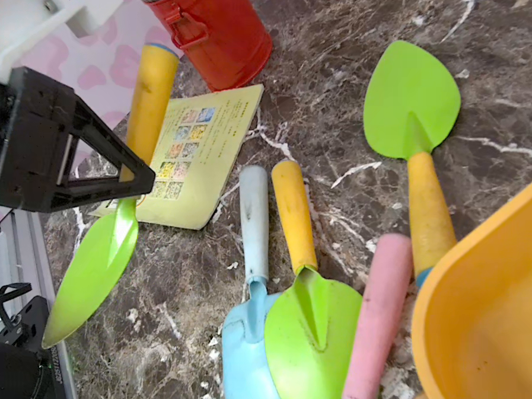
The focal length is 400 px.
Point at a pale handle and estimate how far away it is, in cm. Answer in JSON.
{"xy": [252, 178], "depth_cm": 34.1}
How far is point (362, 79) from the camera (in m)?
0.365
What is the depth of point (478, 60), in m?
0.310
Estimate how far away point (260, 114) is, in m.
0.417
